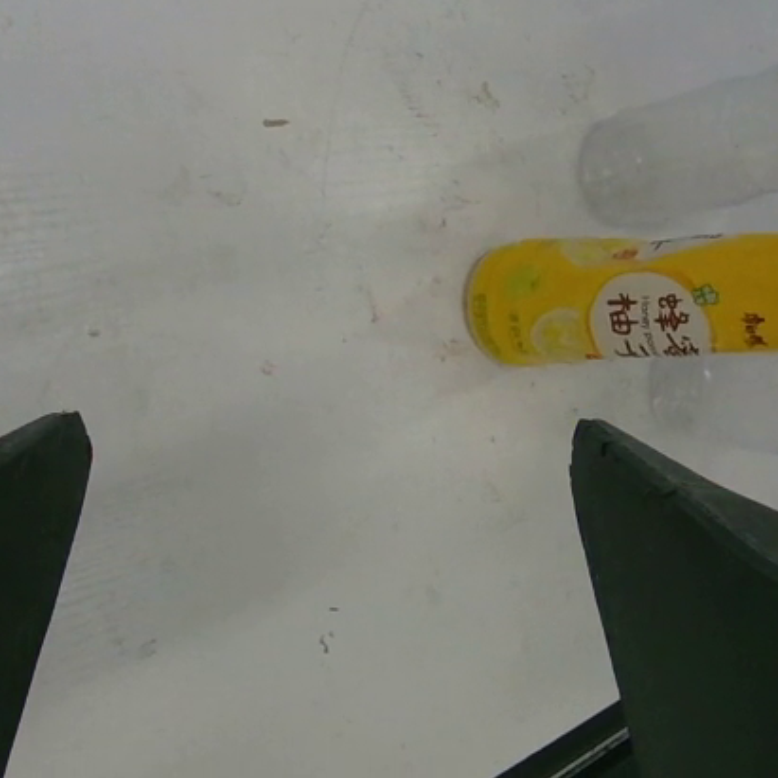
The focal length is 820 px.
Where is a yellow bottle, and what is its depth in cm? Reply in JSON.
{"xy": [574, 300], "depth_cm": 36.0}
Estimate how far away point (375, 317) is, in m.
0.40
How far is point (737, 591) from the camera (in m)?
0.08
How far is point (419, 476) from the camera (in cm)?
40.5
